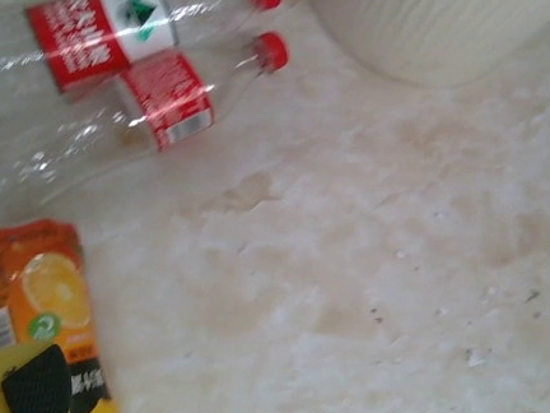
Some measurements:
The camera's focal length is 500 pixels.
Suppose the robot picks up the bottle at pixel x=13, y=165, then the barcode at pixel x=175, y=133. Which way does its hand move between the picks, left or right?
right
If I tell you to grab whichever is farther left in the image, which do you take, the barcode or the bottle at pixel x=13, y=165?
the bottle
